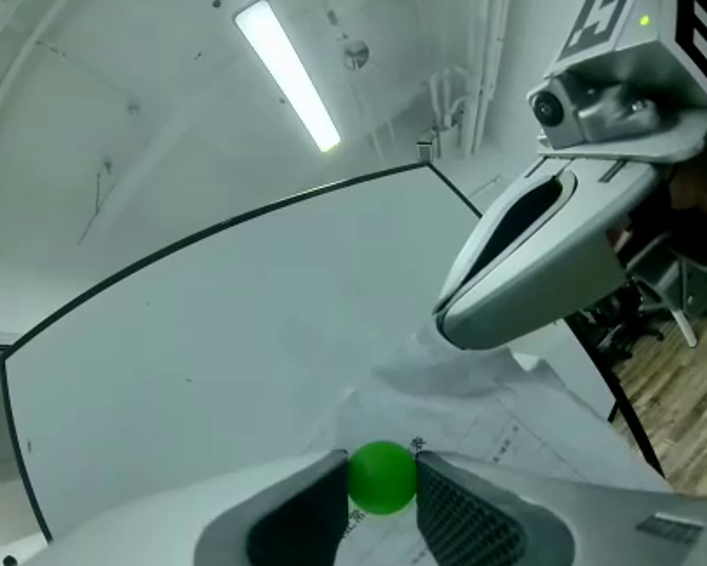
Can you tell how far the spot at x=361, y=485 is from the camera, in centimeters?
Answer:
8.8 centimeters.
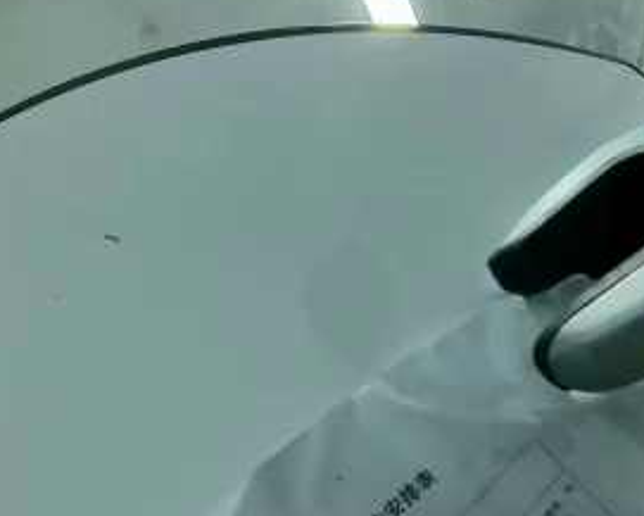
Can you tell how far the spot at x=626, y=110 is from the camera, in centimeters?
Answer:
32.9 centimeters.
